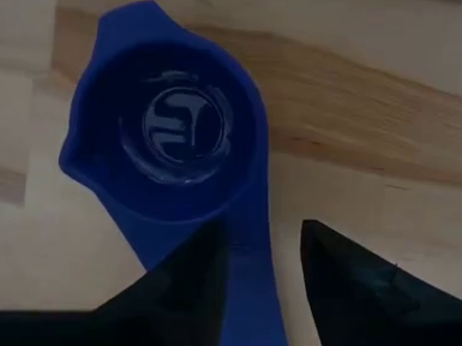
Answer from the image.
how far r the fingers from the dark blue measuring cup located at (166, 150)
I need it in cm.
4.3 cm
